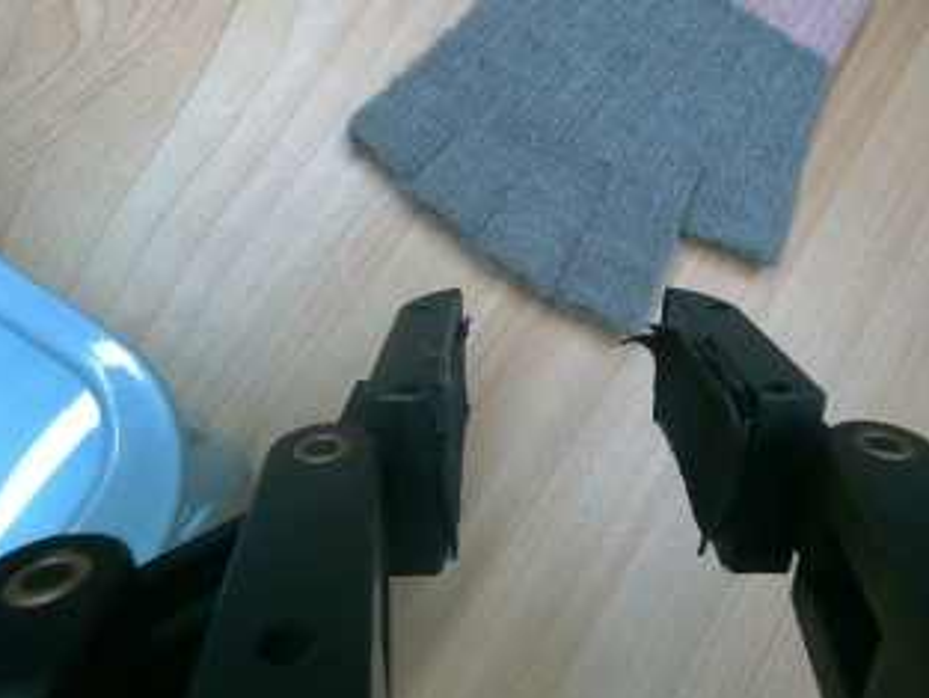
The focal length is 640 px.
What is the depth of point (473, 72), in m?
0.18
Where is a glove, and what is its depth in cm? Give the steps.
Location: (592, 126)
Opposite edges: (390, 166), (799, 166)
Size in pixels = 799 - 390 = 409 px
Actual size ≈ 11.8 cm
Depth = focal length * actual size / size in pixels = 640 * 11.8 / 409 = 18.5 cm
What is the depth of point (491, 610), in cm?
14.8
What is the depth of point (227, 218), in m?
0.16
